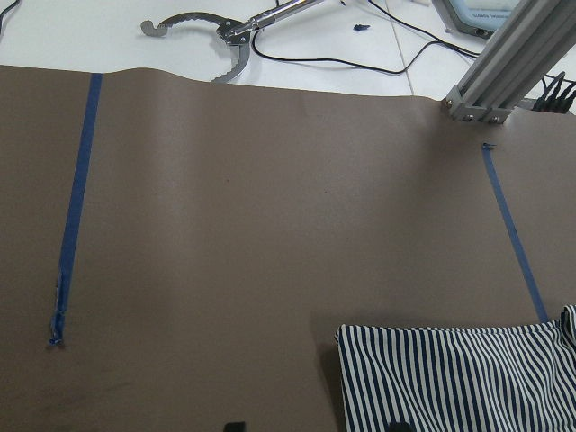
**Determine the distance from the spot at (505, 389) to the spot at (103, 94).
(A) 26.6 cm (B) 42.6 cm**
(B) 42.6 cm

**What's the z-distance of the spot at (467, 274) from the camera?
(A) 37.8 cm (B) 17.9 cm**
(A) 37.8 cm

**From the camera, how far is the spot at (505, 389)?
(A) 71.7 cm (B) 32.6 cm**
(B) 32.6 cm

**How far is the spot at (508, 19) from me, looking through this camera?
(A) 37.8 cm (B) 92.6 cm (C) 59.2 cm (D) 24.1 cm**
(A) 37.8 cm

